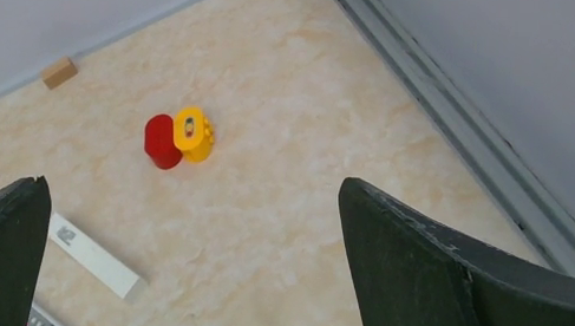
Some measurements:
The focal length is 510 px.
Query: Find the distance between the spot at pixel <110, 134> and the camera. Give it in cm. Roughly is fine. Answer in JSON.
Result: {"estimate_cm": 67}
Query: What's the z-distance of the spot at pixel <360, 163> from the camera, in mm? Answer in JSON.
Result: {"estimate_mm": 580}
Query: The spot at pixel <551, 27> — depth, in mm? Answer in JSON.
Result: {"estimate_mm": 424}
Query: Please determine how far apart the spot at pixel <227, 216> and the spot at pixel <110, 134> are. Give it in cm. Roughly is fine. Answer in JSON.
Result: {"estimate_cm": 22}
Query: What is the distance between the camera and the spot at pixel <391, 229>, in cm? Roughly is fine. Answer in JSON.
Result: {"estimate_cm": 11}
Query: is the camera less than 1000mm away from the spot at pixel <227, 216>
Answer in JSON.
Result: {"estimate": true}
